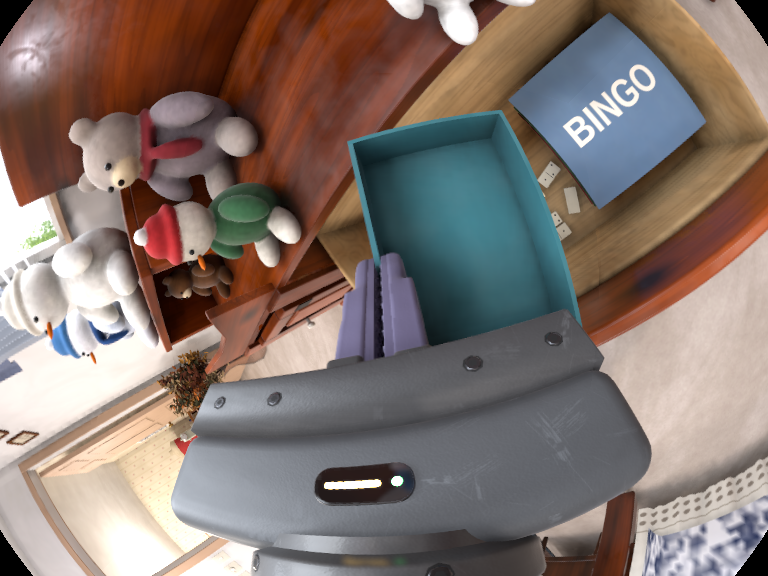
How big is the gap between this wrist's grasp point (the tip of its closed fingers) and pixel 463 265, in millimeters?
51

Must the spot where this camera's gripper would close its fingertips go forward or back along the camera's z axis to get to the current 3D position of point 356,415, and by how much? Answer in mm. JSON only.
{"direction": "back", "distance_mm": 98}

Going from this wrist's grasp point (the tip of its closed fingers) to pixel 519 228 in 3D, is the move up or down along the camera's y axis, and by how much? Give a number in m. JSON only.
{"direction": "up", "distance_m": 0.030}

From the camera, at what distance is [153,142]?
22.7 cm

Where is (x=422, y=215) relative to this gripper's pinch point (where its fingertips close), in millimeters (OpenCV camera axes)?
(26, -37, 17)

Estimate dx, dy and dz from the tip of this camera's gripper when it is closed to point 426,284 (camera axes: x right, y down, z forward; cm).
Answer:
(2.7, 0.7, 1.2)

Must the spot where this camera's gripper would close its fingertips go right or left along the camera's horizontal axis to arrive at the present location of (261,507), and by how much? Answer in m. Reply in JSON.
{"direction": "left", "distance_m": 0.023}

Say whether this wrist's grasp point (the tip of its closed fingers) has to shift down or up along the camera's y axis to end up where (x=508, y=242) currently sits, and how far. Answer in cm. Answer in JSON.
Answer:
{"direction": "up", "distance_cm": 2.0}

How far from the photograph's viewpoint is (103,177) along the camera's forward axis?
0.625 feet

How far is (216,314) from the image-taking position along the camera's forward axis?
1.074 ft

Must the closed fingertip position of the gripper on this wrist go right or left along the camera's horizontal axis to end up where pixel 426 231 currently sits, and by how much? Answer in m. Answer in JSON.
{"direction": "right", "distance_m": 0.028}

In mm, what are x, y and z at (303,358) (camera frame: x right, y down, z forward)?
(-439, 385, 1417)

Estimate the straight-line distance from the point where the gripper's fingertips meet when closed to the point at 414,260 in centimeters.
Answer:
2.6

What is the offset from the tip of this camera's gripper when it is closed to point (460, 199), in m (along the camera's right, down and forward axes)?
(0.051, -0.049, 0.015)

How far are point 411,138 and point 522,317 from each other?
5.25 inches

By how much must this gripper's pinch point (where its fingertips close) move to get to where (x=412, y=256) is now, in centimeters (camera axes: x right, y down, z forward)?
(1.9, -1.0, 1.5)

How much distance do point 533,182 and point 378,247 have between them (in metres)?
0.098

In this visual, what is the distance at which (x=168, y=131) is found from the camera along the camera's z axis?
23.6 cm

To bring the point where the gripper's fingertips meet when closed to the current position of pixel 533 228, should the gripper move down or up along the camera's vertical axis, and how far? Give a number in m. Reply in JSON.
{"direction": "up", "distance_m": 0.028}

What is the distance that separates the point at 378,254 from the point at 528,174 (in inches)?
3.97
